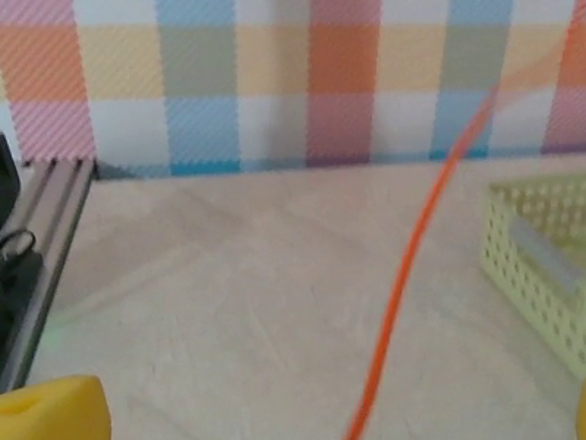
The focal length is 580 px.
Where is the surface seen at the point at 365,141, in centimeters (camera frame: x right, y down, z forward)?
(9.8, -10.5, 76.4)

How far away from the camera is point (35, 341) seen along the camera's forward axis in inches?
17.58

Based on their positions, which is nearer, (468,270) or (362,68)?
(468,270)

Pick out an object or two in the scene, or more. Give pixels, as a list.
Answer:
- orange cable (397, 289)

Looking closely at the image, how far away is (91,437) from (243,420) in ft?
0.993

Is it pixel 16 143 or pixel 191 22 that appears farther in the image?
pixel 16 143

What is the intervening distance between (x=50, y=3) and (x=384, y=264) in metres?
0.449

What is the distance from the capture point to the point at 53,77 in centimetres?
66.3

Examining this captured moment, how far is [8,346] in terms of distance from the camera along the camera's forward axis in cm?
42.8

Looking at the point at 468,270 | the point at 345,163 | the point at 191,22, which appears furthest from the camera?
the point at 345,163

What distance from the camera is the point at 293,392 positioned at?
0.400 metres

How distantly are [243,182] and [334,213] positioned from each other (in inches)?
4.82

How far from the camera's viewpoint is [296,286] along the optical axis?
1.642 ft

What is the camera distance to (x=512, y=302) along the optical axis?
476 mm

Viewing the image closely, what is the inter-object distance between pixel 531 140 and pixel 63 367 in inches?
26.30

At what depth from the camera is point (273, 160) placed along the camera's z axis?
0.759m

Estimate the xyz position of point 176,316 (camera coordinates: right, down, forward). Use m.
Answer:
(-0.092, 0.076, 0.469)

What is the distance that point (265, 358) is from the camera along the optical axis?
0.428 meters
